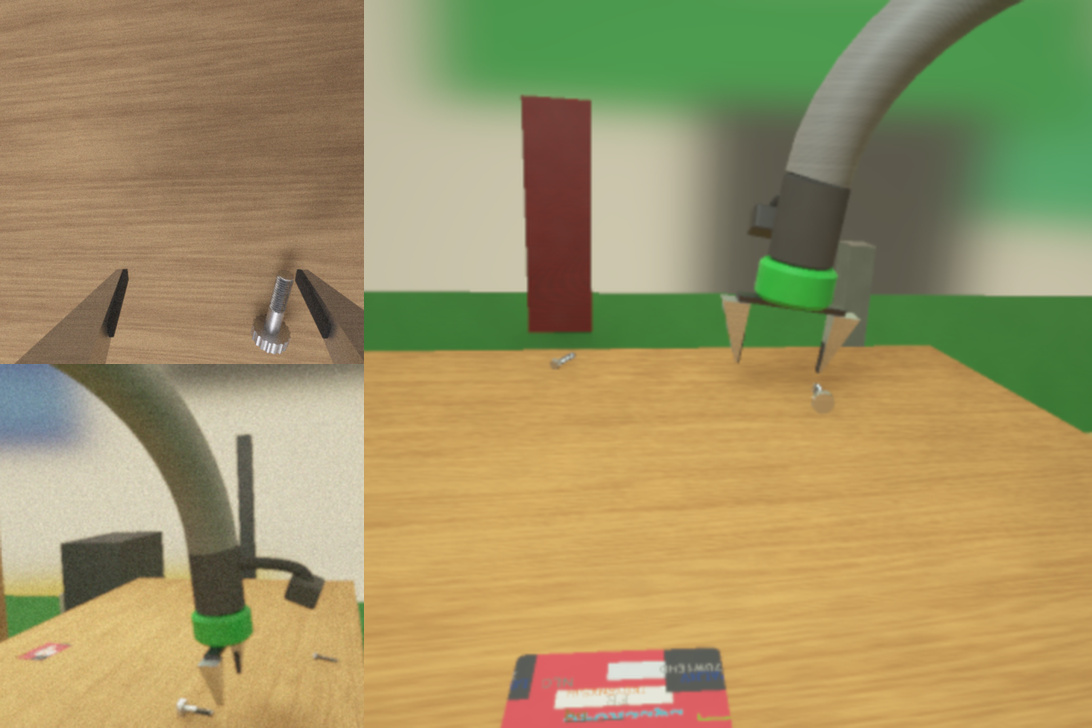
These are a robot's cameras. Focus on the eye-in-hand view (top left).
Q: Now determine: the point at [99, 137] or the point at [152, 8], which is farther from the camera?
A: The point at [99, 137]
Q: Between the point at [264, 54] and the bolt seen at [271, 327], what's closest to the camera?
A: The point at [264, 54]
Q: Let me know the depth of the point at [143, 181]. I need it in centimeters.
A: 14.2 centimeters
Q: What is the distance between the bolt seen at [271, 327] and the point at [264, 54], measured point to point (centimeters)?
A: 12.7 centimeters
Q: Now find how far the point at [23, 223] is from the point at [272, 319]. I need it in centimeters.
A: 13.9 centimeters
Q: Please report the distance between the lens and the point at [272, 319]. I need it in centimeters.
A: 14.5 centimeters
